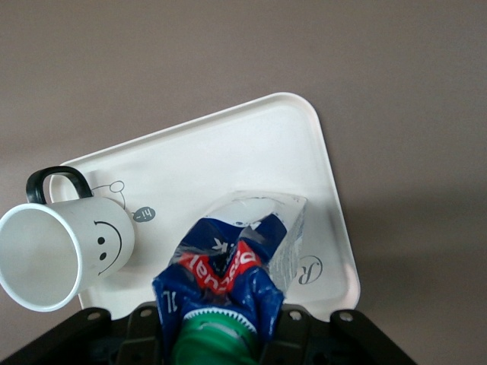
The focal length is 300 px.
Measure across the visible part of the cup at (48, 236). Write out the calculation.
Actual span ≈ 9.5 cm
Endpoints: (13, 207), (98, 279)
Span in the image = sqrt((98 - 13)^2 + (279 - 207)^2) = 111 px
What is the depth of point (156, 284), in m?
0.107
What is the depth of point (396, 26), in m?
0.254
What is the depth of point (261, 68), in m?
0.283
